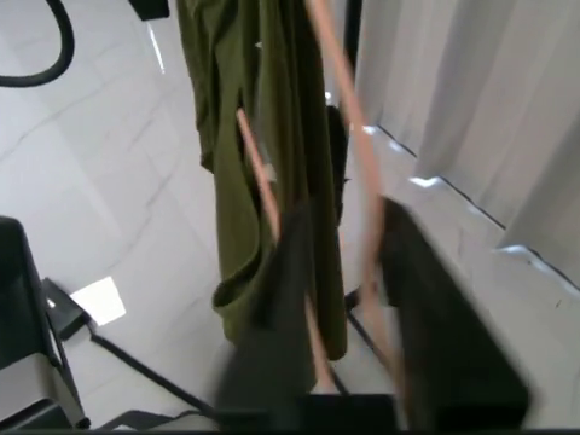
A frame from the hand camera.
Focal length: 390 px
Comparing how far the spot at (x=546, y=289) and the spot at (x=50, y=393) are from the camera, the nearer is the spot at (x=50, y=393).
Of the spot at (x=51, y=402) and the spot at (x=102, y=278), the one sitting further away is the spot at (x=102, y=278).
A straight line from the spot at (x=546, y=289) to the spot at (x=128, y=324) would be 1.3 meters long.
Comparing the spot at (x=30, y=215) with the spot at (x=128, y=324), the object at greater depth is the spot at (x=30, y=215).
Looking through the camera, the spot at (x=39, y=251) is about 1.4 meters away.
The Euclidean distance from the spot at (x=102, y=278) to the spot at (x=39, y=251) measures 0.3 meters.
